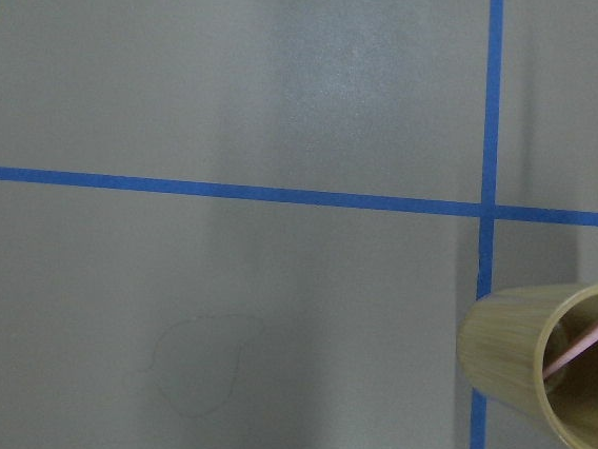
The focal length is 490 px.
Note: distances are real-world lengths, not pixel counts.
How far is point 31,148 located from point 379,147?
0.265m

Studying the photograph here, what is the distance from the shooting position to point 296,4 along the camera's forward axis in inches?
14.98

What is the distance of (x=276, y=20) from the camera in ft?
1.244

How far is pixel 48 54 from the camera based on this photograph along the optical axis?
1.261 feet

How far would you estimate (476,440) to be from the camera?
328mm

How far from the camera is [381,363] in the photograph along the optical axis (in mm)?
339

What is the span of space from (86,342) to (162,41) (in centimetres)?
23.4

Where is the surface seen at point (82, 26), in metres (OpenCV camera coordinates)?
(-0.171, -0.156, 0.387)

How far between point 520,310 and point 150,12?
1.120 ft

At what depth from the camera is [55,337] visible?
13.83 inches

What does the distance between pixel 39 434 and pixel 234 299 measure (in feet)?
0.548

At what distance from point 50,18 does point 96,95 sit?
7.8 cm

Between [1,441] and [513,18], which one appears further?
[513,18]

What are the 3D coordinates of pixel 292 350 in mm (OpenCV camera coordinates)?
(-5, 89, 343)

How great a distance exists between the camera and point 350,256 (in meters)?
0.350

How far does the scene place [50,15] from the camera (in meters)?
0.389

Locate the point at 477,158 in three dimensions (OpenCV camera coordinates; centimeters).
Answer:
(13.0, -4.8, 35.6)

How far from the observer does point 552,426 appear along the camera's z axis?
0.691ft

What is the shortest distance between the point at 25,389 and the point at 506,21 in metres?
0.446

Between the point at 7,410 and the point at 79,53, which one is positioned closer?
the point at 7,410

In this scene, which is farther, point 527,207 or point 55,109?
point 55,109
